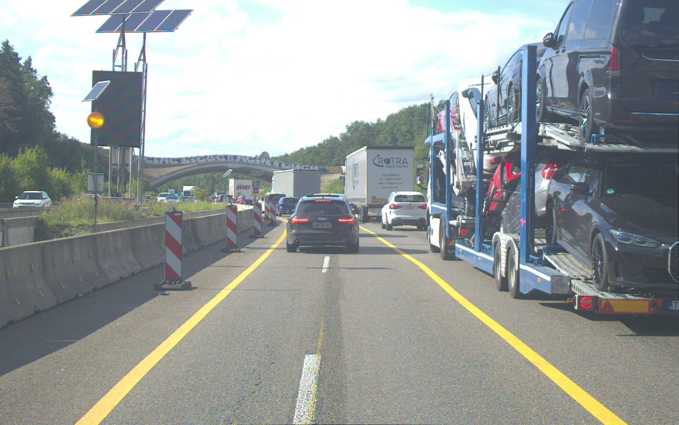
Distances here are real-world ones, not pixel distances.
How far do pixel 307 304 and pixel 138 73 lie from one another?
60.2ft

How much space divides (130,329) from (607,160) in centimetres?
623

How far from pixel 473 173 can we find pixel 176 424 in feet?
58.2

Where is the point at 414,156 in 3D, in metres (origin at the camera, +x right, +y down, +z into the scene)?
(4.06, -2.71, 63.78)

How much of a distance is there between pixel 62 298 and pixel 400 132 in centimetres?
4899

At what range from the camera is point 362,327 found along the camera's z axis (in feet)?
45.2

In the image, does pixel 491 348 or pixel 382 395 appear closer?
pixel 382 395

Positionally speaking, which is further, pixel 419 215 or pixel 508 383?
pixel 419 215

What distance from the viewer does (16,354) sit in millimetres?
11222

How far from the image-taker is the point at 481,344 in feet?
40.4

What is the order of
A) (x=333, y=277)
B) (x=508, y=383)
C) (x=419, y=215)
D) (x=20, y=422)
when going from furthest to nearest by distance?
(x=419, y=215) > (x=333, y=277) > (x=508, y=383) > (x=20, y=422)

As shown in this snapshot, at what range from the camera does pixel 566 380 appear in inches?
390

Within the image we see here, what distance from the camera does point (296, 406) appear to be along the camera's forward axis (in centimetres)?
857

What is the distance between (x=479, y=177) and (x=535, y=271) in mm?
9005

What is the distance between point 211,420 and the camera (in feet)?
26.5

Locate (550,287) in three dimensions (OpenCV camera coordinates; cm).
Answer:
(264, 97, 1498)

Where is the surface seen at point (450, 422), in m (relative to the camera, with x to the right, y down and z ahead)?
(0.76, 1.42, 8.09)

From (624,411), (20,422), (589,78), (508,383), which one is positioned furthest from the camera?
(589,78)

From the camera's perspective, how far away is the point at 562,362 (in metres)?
11.0

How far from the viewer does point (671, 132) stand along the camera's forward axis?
13.8m

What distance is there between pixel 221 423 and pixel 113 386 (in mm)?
1802

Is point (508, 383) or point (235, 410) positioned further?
point (508, 383)

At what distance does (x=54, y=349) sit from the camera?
11.6 metres
